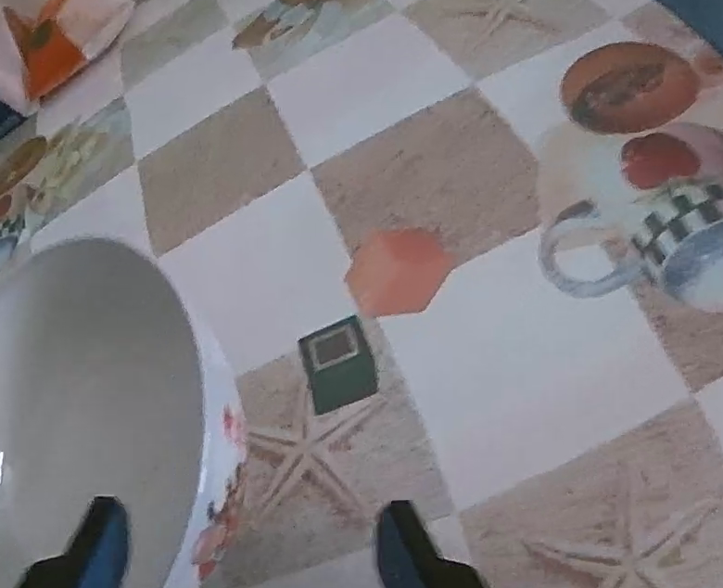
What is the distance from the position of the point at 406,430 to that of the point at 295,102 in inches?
5.46

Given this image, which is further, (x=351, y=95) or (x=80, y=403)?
(x=351, y=95)

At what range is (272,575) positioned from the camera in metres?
0.137

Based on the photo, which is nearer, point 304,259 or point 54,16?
point 304,259

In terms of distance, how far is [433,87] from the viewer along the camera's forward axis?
0.649ft

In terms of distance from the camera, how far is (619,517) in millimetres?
118

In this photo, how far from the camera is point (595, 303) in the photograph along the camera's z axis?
0.144 meters

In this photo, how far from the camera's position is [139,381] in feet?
0.474

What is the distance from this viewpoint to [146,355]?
14.3cm

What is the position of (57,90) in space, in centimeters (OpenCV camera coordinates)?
(-18.5, -13.6, 30.9)

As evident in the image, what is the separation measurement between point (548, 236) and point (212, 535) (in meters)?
0.119

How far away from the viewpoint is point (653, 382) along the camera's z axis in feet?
0.426

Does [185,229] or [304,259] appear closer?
[304,259]

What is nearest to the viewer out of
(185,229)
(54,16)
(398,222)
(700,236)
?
(700,236)

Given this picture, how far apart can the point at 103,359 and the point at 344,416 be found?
0.230ft

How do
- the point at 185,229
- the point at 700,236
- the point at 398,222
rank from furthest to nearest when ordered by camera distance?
the point at 185,229 > the point at 398,222 > the point at 700,236

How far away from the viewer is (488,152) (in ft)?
0.580

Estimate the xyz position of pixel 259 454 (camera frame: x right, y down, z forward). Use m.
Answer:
(-0.029, 0.046, 0.155)

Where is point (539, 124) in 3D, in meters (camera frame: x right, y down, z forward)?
(0.060, -0.056, 0.176)

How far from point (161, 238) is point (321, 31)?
0.384ft

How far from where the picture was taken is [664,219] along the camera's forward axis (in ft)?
0.486

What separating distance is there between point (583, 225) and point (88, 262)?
13.8 cm

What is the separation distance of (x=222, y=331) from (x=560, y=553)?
12.1 centimetres
